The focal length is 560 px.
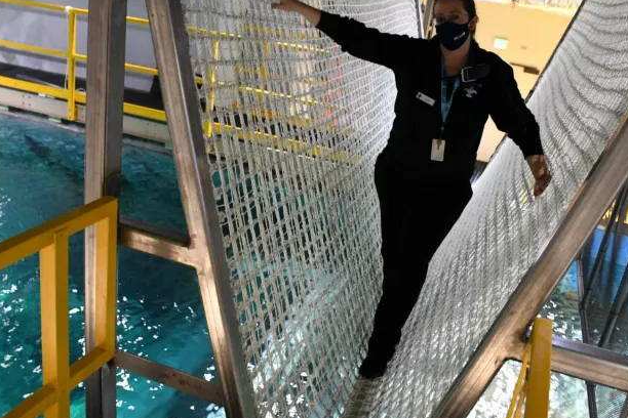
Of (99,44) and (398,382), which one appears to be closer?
(99,44)

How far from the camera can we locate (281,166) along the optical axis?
1.88 meters

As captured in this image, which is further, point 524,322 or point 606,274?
point 606,274

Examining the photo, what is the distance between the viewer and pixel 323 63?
7.84 feet

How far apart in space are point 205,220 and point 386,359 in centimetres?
131

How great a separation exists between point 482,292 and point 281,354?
0.77 m

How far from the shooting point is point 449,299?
2.41m

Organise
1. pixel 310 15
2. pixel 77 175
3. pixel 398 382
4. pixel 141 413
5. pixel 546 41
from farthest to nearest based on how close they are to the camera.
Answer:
pixel 546 41
pixel 77 175
pixel 141 413
pixel 398 382
pixel 310 15

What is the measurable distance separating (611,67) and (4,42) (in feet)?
21.9

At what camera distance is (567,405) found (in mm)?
3343

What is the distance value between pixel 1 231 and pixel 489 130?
7.20 m

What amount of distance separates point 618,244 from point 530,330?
2.46m

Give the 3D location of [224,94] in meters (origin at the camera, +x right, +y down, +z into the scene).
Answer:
(-0.24, -0.31, 1.55)

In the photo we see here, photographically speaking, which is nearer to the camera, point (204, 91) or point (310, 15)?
point (204, 91)

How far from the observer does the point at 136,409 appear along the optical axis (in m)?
2.79

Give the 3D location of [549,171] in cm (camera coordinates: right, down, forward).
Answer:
(84, -13, 198)

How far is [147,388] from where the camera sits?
115 inches

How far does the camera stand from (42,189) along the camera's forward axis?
5.04 m

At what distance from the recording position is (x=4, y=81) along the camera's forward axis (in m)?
6.94

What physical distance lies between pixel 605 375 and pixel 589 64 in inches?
76.1

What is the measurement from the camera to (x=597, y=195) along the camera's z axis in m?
1.19

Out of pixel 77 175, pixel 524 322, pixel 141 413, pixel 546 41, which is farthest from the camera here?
pixel 546 41

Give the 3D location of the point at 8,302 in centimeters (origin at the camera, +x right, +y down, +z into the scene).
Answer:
(-180, 55, 342)
